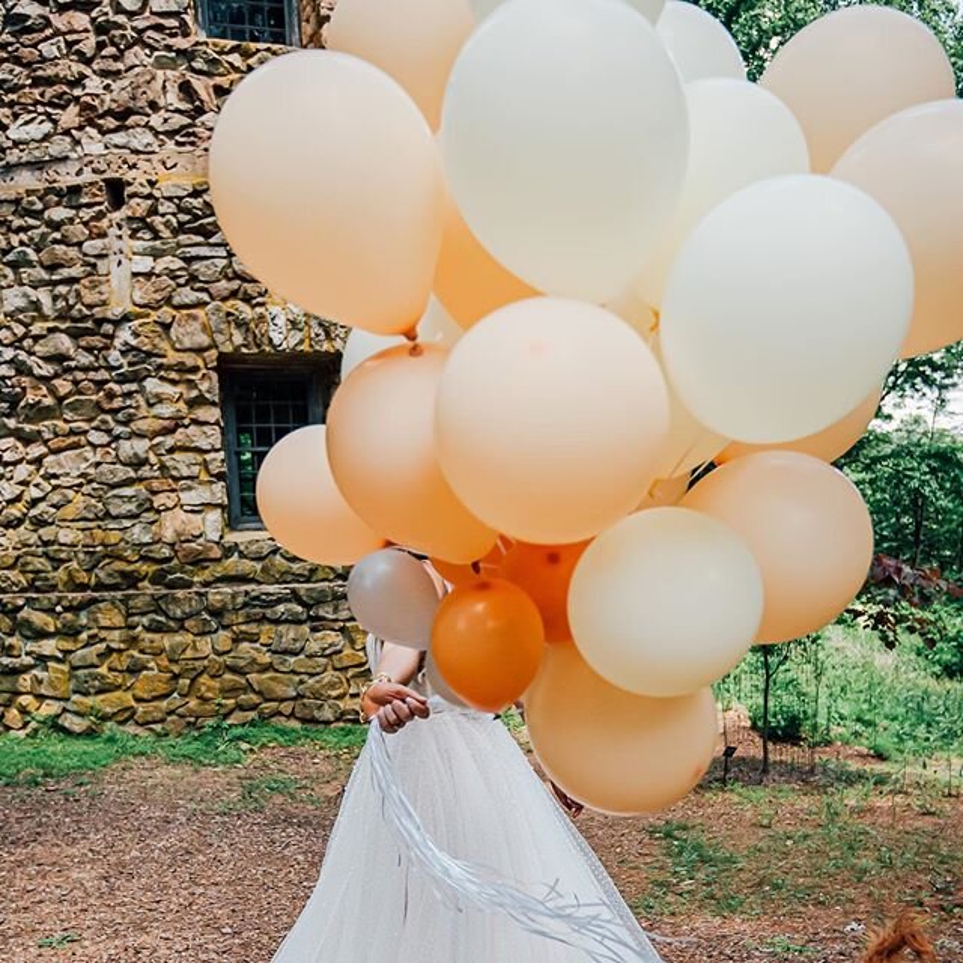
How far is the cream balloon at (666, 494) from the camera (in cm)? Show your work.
Edge pixels: (637, 509), (688, 475)
Real size ≈ 7.2 cm
Size in pixels = √((688 - 637)² + (509 - 475)²) = 61 px
Focal length ≈ 1070 px
Depth = focal length · real size / size in pixels = 1070 · 7.2 / 61 = 126.3 cm
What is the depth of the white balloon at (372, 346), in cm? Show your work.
Edge pixels: (340, 380), (405, 340)
Real size ≈ 11.2 cm
Size in pixels = √((405 - 340)² + (380 - 340)²) = 76 px
Depth = focal length · real size / size in pixels = 1070 · 11.2 / 76 = 157.7 cm
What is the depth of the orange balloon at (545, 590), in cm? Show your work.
Edge pixels: (549, 546), (549, 642)
Real size ≈ 11.1 cm
Size in pixels = 642 - 546 = 96 px
Depth = focal length · real size / size in pixels = 1070 · 11.1 / 96 = 123.7 cm
